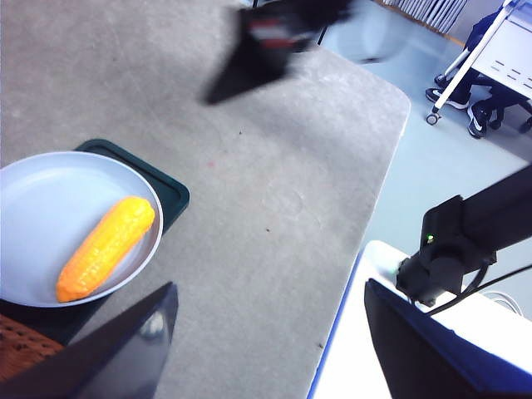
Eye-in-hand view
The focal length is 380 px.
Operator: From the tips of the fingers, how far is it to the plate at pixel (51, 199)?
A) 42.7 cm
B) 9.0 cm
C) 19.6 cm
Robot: A)
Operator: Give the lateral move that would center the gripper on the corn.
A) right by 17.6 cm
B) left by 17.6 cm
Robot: B)
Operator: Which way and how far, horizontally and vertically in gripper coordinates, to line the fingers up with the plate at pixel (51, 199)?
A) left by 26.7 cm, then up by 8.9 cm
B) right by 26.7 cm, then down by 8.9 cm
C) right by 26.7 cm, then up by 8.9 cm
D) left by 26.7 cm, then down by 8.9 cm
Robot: D)
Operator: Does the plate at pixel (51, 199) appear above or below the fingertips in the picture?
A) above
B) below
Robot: A)
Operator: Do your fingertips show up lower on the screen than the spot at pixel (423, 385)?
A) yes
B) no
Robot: B)
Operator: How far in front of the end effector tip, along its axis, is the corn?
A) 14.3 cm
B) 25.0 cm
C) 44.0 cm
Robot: B)
